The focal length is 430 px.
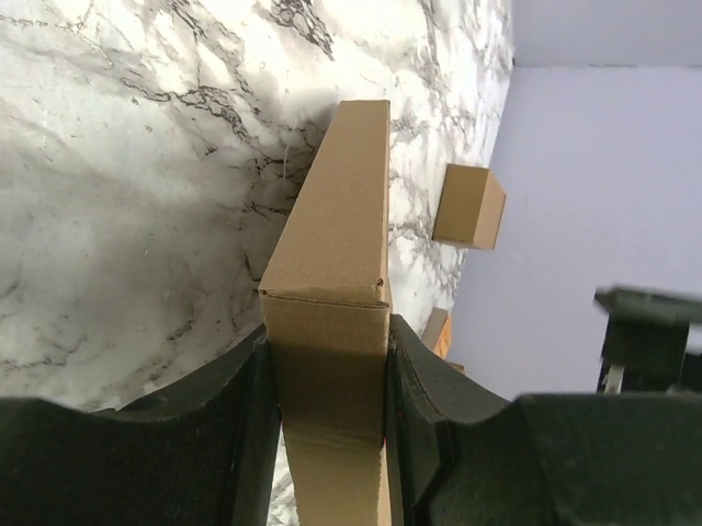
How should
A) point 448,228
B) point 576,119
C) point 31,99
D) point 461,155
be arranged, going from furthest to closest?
point 576,119 → point 461,155 → point 448,228 → point 31,99

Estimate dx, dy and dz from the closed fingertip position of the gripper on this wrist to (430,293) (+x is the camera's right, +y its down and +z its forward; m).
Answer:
(0.111, 0.015, 0.444)

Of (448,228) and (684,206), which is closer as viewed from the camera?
(448,228)

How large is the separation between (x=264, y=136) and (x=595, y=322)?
0.675m

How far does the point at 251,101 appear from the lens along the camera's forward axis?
208 millimetres

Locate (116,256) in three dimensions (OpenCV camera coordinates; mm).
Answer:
(-91, -5, 163)

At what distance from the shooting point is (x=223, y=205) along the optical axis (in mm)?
206

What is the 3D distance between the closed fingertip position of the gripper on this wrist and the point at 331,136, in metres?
0.091

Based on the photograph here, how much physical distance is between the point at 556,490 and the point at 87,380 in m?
0.179

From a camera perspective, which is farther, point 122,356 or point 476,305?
point 476,305

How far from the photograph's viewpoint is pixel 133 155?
160mm

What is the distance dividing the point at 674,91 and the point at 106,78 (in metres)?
0.869

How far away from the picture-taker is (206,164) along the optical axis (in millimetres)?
192

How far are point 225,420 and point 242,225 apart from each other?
160 millimetres

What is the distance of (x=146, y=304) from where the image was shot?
180 millimetres

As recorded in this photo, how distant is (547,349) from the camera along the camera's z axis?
72.7cm

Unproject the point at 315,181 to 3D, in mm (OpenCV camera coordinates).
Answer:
(-14, -31, 154)

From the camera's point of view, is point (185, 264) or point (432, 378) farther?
point (185, 264)

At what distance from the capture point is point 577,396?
0.034 metres

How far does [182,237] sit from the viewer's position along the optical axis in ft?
0.620

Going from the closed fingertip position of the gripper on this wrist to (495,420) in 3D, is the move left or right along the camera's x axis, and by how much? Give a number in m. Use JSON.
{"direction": "right", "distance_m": 0.021}

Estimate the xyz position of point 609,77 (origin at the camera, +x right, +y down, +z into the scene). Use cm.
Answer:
(45.1, -34.0, 75.4)

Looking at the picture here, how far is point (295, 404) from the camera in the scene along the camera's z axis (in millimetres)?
124

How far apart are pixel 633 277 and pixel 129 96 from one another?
76.5 centimetres

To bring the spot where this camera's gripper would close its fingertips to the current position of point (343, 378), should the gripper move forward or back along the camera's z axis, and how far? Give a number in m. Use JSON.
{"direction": "back", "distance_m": 0.033}

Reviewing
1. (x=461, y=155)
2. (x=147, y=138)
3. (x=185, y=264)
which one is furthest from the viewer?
(x=461, y=155)

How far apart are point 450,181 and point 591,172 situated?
1.208 ft
